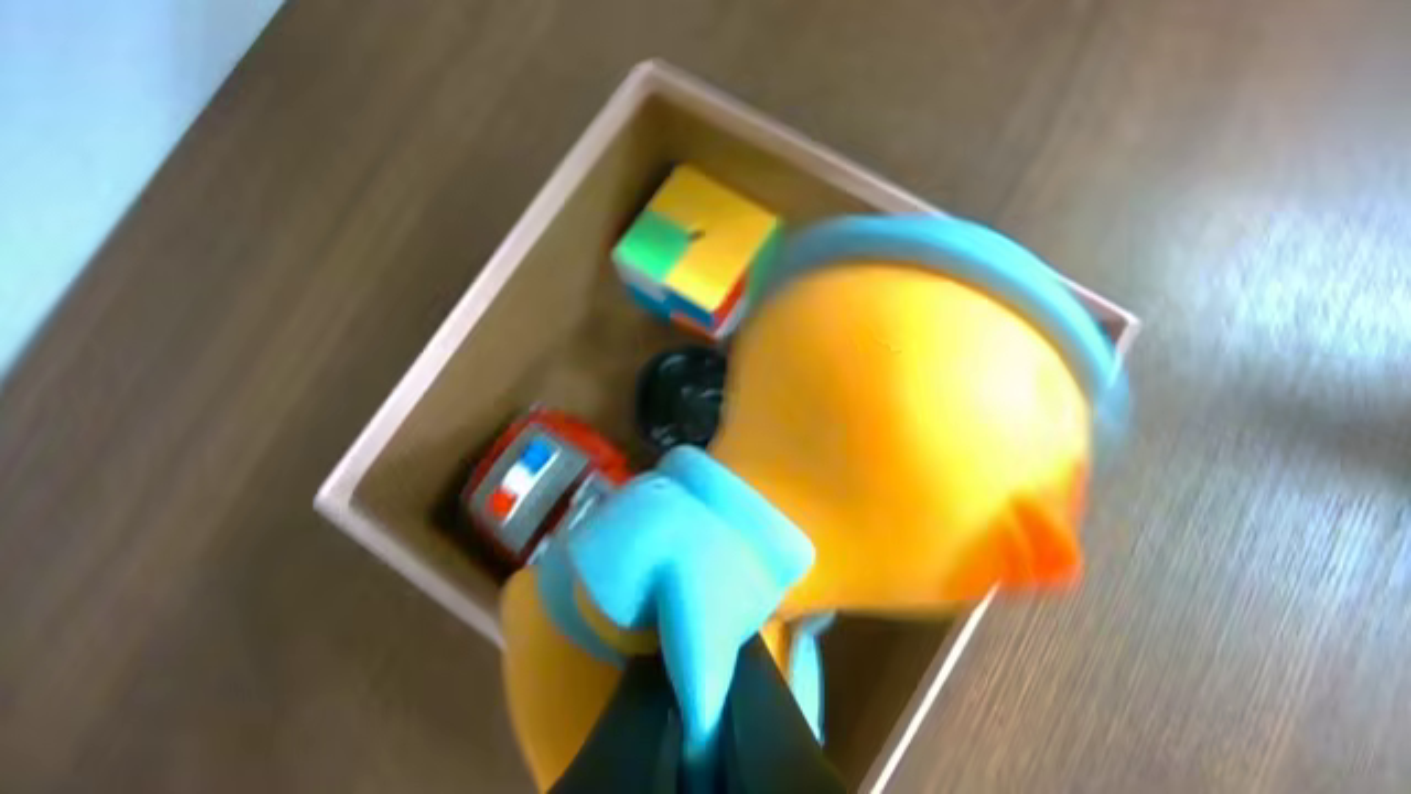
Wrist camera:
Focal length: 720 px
A grasp on the little multi-coloured puzzle cube requires a jaw opening of about 5.3 cm.
The little multi-coloured puzzle cube has a depth from the camera of 29.3 cm.
